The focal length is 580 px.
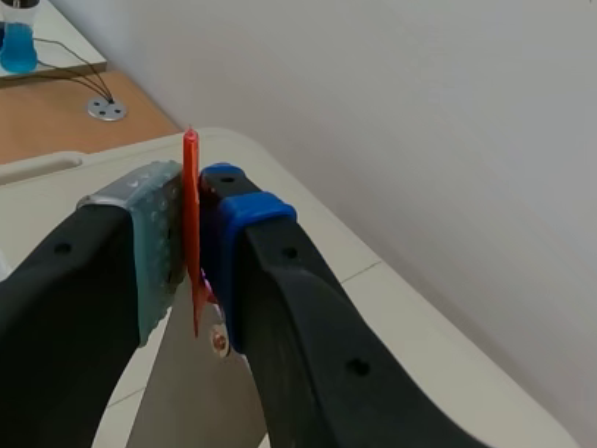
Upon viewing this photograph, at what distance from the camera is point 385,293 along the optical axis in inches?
23.79

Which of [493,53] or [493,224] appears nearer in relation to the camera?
[493,53]

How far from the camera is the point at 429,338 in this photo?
22.79 inches

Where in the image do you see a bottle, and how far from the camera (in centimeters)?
[16, 31], 99.6 centimeters

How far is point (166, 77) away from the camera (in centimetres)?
104.7

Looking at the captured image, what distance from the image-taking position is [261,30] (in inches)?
33.01

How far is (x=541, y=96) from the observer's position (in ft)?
1.966

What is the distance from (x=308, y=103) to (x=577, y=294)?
41.6 centimetres

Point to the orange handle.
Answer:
[192,219]

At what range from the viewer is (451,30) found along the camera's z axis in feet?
2.103

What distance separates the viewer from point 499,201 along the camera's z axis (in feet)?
2.207

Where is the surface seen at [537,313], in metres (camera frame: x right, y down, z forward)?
(0.271, 0.100, 0.687)

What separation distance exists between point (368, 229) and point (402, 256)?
0.061 metres

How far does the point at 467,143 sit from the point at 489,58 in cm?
10.0

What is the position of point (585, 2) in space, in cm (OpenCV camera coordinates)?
(27.0, -20.9, 54.3)

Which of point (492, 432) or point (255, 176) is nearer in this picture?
point (492, 432)

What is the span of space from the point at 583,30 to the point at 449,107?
0.163 m

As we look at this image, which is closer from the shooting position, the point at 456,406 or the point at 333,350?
the point at 333,350

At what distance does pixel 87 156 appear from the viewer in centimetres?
61.2
